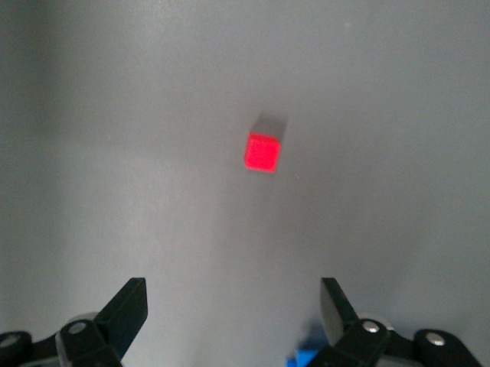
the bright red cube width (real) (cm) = 3.9
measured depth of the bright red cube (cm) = 34.9
